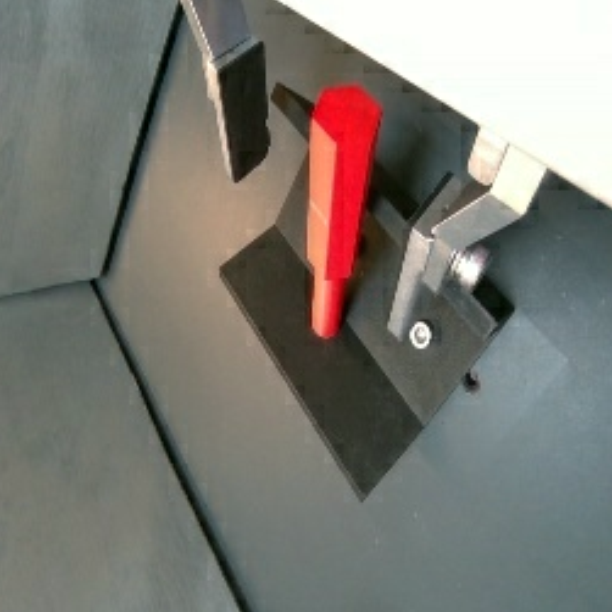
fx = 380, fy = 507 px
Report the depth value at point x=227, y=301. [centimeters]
Approximately 26.6 cm.
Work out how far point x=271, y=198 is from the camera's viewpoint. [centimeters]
23.9 cm from the camera.
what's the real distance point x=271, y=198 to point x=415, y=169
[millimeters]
About 91 mm apart.
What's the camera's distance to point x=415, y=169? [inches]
It's 7.3 in away.
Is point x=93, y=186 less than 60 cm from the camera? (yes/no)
Yes
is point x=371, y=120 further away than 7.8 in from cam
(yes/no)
No
